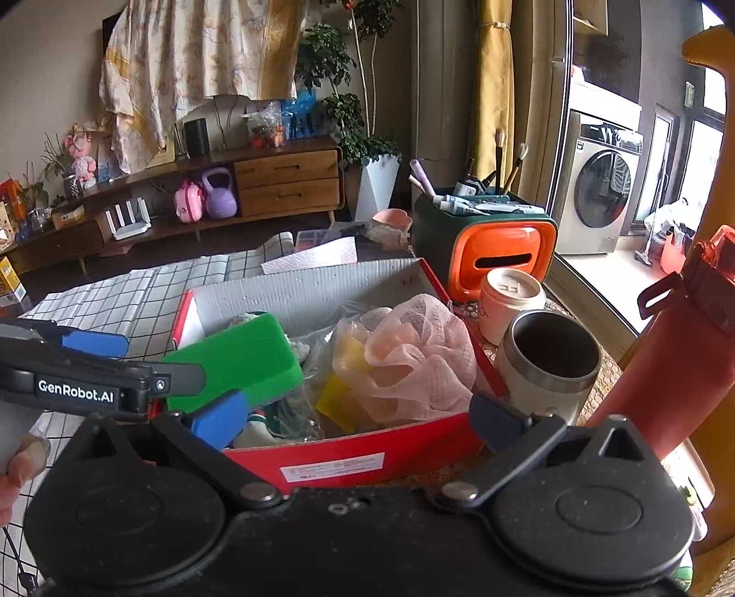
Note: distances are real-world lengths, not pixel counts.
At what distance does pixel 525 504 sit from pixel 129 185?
74.42 inches

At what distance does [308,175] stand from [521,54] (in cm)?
113.7

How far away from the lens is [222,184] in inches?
58.82

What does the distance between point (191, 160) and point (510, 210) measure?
164.1 centimetres

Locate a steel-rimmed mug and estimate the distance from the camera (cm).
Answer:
(546, 358), 27.0 cm

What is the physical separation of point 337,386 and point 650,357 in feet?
0.87

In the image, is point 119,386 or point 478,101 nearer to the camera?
point 119,386

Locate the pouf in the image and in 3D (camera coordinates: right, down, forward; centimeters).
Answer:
[413, 358], at (3.8, 3.3, 24.2)

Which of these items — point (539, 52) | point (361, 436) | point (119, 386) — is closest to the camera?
point (119, 386)

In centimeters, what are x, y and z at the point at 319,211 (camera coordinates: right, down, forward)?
(-20.5, -49.7, 162.0)

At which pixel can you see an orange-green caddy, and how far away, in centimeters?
(486, 239), 40.5 centimeters

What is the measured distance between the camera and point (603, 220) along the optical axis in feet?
4.96

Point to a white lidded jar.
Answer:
(510, 294)

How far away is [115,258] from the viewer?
162.2cm

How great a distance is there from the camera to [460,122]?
1.35m

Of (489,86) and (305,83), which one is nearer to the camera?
(489,86)

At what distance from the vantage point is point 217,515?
0.166ft

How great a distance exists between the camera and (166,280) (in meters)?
0.56

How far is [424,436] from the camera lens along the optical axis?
227 mm

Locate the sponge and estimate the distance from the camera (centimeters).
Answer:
(239, 358), 24.2 centimeters

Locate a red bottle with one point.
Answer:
[679,362]

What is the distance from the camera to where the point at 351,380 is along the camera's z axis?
260 mm

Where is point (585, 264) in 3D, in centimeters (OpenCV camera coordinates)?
(123.2, -26.1, 157.1)
